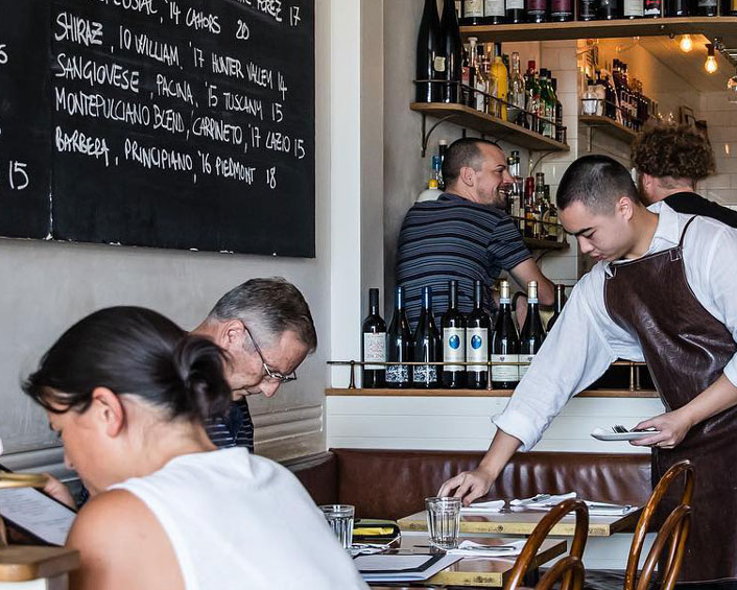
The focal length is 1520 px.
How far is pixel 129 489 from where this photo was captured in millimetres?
1757

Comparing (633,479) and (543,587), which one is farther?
(633,479)

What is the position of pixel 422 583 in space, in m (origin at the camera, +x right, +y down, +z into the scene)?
(0.10, 0.55, 2.94)

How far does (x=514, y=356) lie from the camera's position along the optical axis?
508cm

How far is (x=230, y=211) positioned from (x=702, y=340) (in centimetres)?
151

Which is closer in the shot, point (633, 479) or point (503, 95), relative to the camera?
point (633, 479)

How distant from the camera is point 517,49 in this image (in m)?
7.84

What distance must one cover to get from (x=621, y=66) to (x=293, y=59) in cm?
495

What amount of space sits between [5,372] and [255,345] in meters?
0.62

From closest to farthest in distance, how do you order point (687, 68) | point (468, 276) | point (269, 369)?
point (269, 369) → point (468, 276) → point (687, 68)

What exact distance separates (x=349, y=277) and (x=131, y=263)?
1.42m

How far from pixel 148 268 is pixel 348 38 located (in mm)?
1544

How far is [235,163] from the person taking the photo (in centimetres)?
452

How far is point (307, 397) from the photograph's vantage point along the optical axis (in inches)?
202

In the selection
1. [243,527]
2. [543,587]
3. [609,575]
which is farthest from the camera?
[609,575]

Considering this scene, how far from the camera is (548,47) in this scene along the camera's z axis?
8.09 metres

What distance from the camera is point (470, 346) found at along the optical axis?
517cm

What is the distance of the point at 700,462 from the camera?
3748 mm

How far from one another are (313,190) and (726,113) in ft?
26.1

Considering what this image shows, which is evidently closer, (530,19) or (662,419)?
(662,419)

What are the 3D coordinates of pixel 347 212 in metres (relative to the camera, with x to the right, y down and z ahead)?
(-0.07, -0.29, 5.35)

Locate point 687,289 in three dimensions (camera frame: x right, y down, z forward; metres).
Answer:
(0.78, -0.01, 3.68)

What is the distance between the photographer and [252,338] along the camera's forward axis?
10.9 ft
